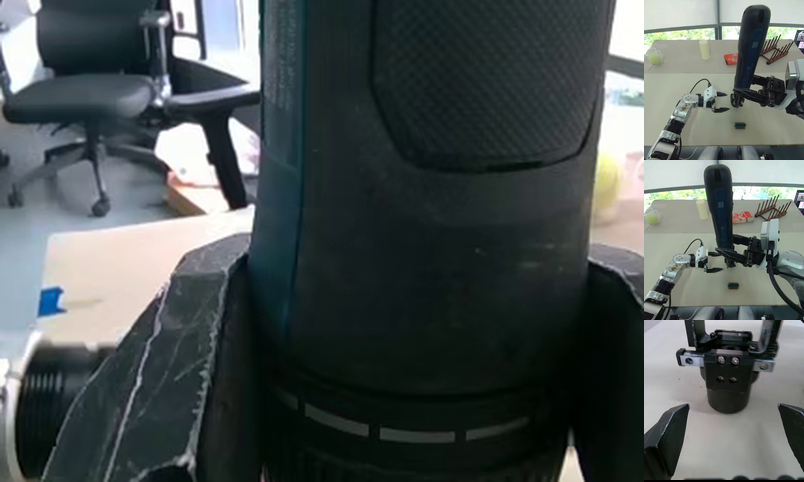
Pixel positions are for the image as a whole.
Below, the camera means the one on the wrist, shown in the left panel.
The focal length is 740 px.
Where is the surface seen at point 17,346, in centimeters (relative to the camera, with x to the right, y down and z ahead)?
(-12.8, 4.4, 32.0)

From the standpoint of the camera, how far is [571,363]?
8.1 cm

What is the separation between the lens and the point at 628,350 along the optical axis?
0.239ft

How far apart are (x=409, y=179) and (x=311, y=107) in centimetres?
1.1

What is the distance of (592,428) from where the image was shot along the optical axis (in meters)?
0.082

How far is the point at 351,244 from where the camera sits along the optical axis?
7.0 cm

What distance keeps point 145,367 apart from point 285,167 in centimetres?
2.2

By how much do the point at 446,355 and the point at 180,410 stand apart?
0.026 m

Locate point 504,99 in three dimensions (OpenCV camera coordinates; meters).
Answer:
(0.016, -0.013, 0.064)

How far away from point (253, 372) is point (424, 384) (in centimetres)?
1.9

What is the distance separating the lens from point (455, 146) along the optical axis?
6.5 centimetres

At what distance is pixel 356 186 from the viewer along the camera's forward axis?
68mm

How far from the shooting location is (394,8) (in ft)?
0.198

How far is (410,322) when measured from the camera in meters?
0.071
